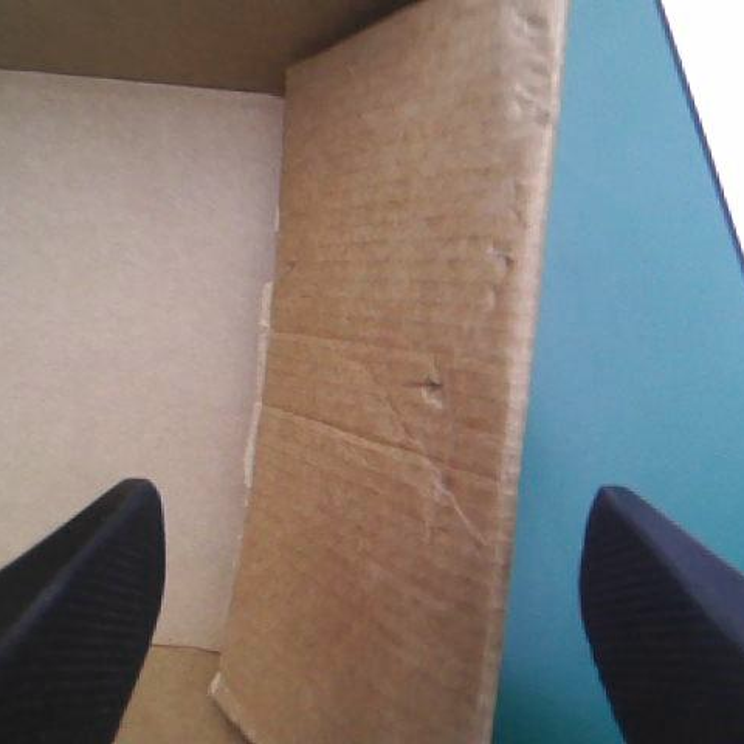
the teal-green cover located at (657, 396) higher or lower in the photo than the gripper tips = higher
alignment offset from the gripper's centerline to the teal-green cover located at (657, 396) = 9 cm right and 3 cm down
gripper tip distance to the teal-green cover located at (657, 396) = 16 cm
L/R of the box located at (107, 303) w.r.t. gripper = left
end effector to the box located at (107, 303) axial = 13 cm
